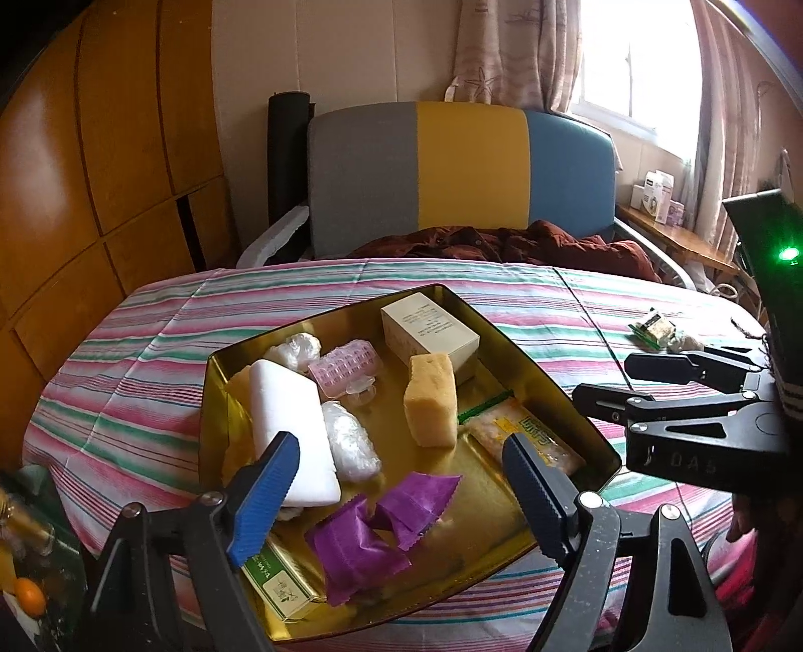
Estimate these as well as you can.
Q1. Camera's view: is rightward or leftward the way to push the white foam block at (285, 401) so it ends up touching the yellow sponge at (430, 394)?
1: leftward
2: rightward
A1. 2

Q2. Sorting the white foam block at (285, 401) and the yellow sponge by pixel x in descending order, which comes first, the white foam block at (285, 401) or the yellow sponge?
1: the yellow sponge
2: the white foam block
A2. 1

